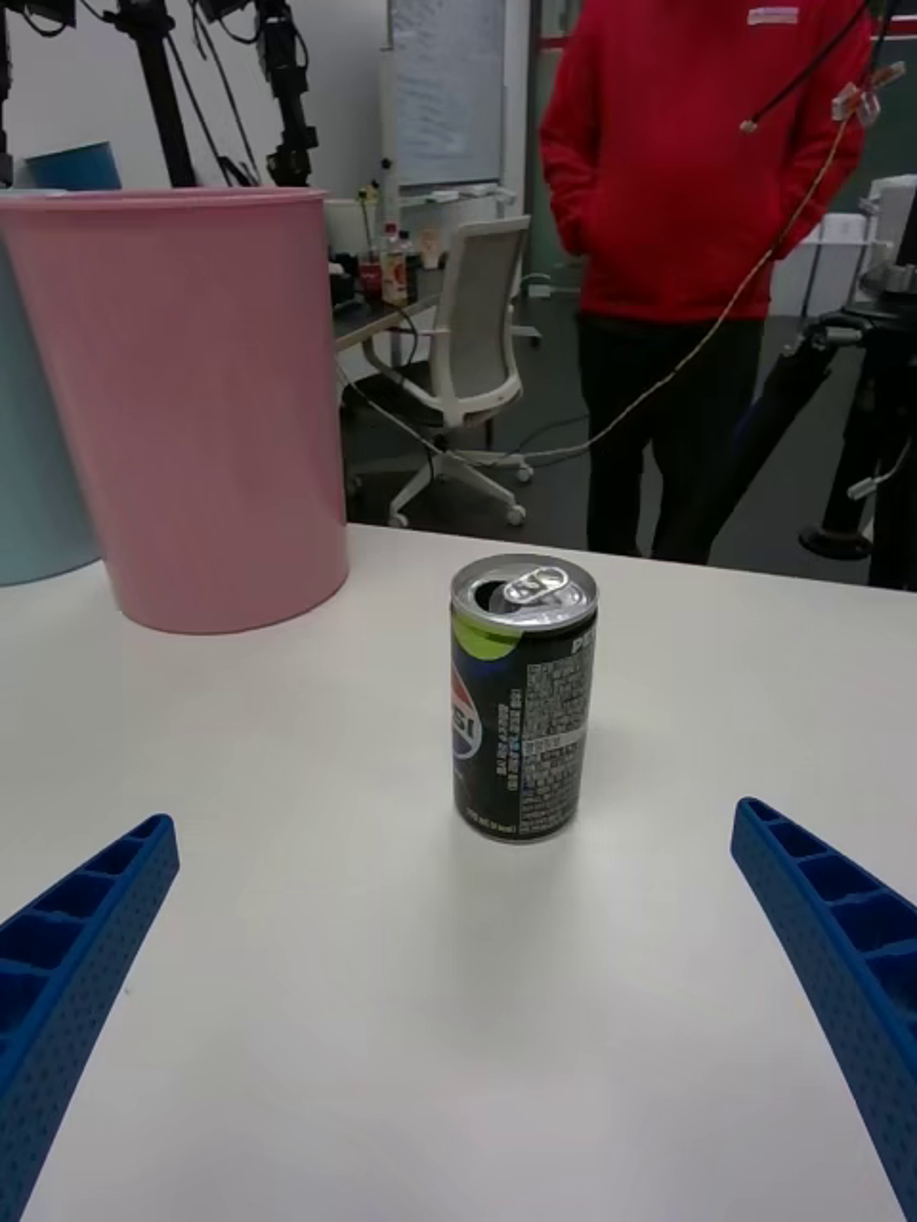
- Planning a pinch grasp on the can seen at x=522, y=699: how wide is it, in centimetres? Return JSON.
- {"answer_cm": 5.0}
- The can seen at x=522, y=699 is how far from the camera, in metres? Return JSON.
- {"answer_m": 0.261}
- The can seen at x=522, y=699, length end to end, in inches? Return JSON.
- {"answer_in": 4.4}
